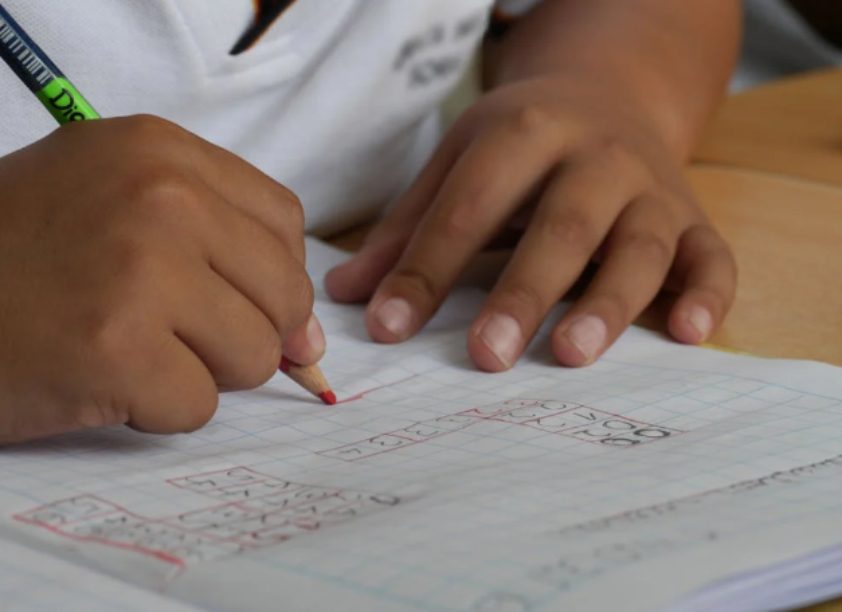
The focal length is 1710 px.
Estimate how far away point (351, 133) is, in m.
0.492
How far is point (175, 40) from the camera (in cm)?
42.7
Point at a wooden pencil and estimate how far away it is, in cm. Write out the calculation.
Position in the image: (309, 380)
Edges: (282, 359), (335, 399)
Size in the image = √((335 - 282)² + (399 - 359)²) = 66 px
Real size ≈ 1.4 cm
Distance = focal length × real size / size in the image = 1710 × 1.4 / 66 = 36.3 cm
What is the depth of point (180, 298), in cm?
33.0
